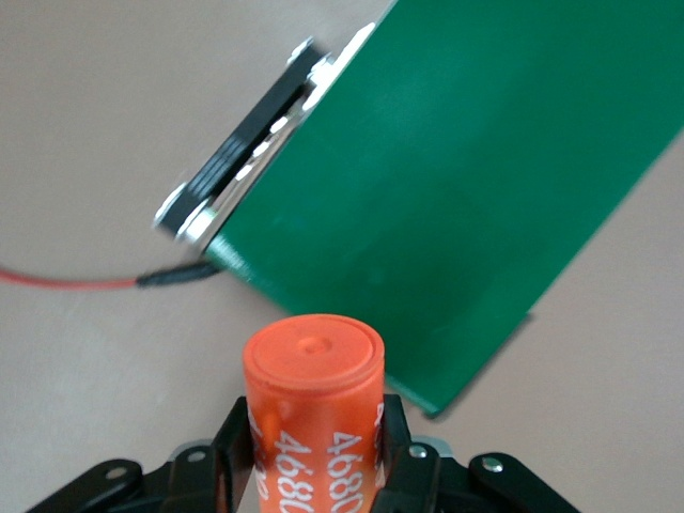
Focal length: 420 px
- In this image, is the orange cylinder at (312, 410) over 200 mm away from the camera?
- no
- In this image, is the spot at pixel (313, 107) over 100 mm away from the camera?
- yes
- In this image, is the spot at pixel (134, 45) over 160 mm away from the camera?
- yes
